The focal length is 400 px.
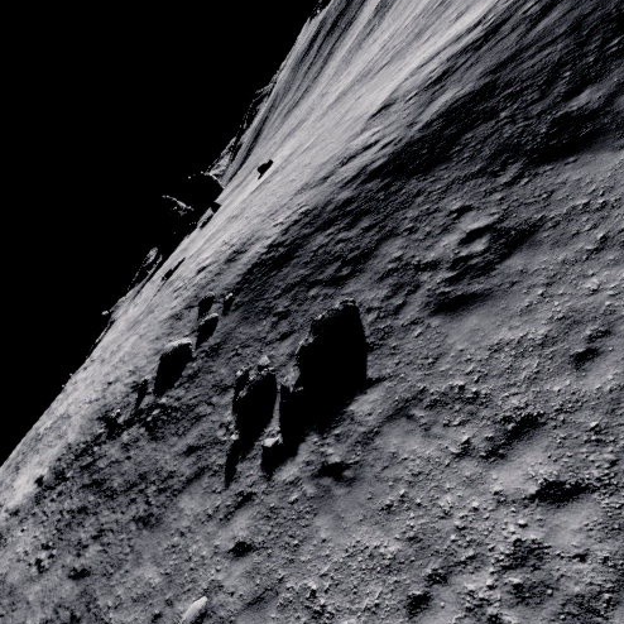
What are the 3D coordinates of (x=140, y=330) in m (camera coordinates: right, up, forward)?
(-9.60, -1.15, 23.75)

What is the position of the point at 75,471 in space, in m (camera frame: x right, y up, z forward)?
(-9.15, -6.28, 16.04)

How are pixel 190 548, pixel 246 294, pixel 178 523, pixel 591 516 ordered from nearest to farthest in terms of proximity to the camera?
pixel 591 516
pixel 190 548
pixel 178 523
pixel 246 294

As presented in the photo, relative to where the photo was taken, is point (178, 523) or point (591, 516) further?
point (178, 523)

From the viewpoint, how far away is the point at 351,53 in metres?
47.8

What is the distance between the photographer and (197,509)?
947 cm

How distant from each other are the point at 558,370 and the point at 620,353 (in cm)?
81

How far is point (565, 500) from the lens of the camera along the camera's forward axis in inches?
181

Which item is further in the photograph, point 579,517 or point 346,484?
point 346,484

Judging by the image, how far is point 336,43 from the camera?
67474 mm

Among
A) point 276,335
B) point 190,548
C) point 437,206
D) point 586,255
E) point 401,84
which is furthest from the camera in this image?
point 401,84

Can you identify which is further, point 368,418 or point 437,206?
point 437,206

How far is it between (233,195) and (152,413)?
155 feet

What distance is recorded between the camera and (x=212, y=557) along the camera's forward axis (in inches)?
320

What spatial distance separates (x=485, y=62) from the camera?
13.7 m

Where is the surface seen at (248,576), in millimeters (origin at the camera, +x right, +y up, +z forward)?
(-1174, -4932, 7240)

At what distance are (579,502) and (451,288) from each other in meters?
4.79

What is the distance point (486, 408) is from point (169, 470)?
907 cm

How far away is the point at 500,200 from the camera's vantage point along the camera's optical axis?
9.00 metres

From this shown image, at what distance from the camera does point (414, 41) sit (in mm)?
22816

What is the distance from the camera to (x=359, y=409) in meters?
8.06

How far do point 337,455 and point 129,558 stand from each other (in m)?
6.42

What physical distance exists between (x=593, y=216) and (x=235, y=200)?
41056 millimetres
